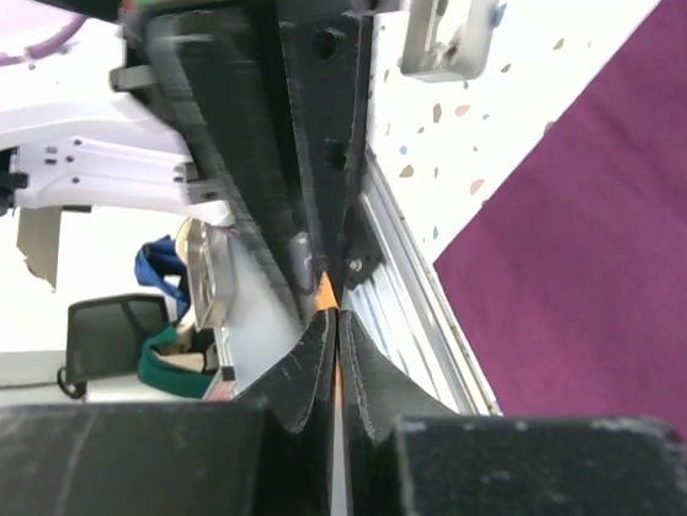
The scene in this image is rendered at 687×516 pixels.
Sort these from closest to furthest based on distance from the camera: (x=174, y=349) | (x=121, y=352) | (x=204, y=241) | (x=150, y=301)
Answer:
1. (x=204, y=241)
2. (x=174, y=349)
3. (x=121, y=352)
4. (x=150, y=301)

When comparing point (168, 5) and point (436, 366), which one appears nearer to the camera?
point (168, 5)

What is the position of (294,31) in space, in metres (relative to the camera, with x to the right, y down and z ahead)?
(-0.013, -0.059, 0.126)

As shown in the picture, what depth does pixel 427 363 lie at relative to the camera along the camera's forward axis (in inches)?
18.07

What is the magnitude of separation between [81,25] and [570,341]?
361mm

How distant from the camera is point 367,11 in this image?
145mm

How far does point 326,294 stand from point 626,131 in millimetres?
253

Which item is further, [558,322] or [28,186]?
[28,186]

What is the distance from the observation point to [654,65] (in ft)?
0.962

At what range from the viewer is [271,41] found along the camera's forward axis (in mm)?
132

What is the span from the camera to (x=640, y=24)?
302mm

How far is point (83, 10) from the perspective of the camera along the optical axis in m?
0.211

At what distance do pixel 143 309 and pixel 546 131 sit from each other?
2304mm

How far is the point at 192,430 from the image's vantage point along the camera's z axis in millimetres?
33

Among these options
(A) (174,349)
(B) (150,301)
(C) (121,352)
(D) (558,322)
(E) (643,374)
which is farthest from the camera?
(B) (150,301)

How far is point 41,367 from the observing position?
7.203ft

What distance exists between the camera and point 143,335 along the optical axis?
2.265 metres

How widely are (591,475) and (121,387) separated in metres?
2.363

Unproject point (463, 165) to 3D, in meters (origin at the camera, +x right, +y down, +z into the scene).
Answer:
(0.107, -0.082, 0.433)

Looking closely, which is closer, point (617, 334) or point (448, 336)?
point (617, 334)

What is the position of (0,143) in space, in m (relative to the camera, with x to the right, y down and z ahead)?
(-0.221, -0.074, 0.309)

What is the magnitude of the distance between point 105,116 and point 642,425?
31.2cm

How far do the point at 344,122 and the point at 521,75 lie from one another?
29.6 centimetres
